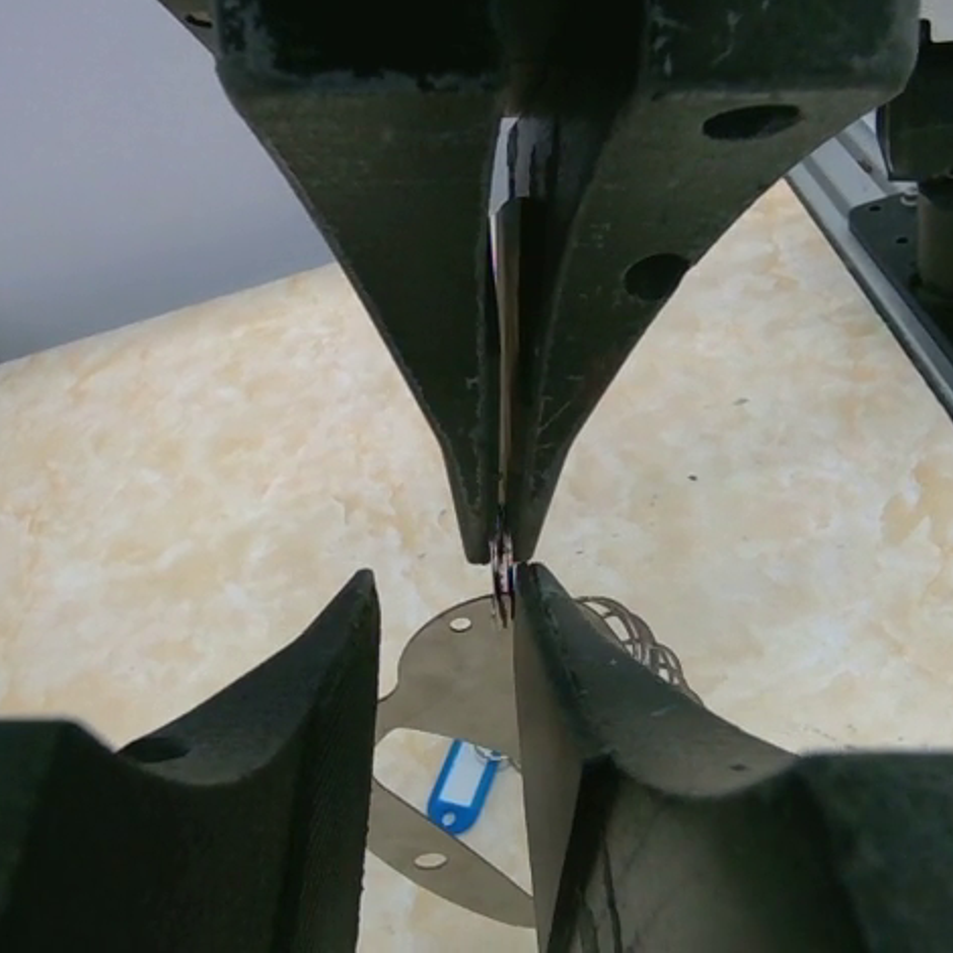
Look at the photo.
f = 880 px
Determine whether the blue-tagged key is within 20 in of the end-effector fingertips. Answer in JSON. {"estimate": true}
